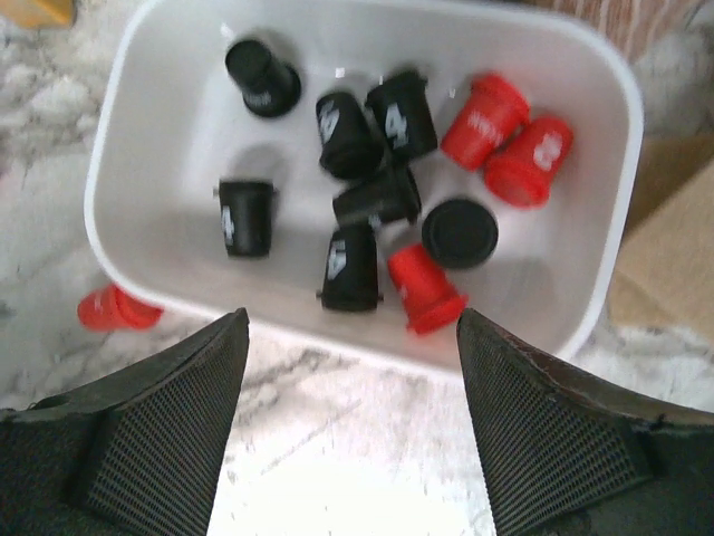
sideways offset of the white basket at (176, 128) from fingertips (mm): left by 103
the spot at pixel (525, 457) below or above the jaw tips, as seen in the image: below
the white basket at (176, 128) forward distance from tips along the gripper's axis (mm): 148
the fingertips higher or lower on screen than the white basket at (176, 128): lower
